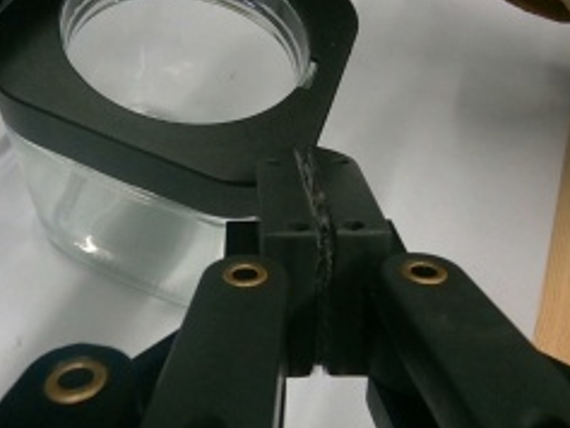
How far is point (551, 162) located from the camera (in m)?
0.269

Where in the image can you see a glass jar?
[119,210]

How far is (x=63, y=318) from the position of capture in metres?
0.162

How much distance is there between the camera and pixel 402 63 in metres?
0.270

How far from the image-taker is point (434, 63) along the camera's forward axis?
0.911 ft

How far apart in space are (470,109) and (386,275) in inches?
8.57

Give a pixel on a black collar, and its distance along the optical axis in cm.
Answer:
(152,140), 10.5 cm

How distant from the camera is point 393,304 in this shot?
72 millimetres

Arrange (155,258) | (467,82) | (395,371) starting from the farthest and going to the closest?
(467,82) → (155,258) → (395,371)

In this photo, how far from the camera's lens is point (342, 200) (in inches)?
3.61

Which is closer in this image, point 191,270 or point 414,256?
point 414,256

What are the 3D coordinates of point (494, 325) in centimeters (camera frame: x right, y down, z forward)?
(2.6, 1.4, 6.6)

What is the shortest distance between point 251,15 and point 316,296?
92mm

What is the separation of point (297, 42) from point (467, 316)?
0.091 meters

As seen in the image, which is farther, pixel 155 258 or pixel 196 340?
pixel 155 258

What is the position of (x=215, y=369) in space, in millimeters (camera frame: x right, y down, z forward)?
(-8, 17, 59)

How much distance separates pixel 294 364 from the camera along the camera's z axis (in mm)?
87

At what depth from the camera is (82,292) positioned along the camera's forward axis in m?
0.168
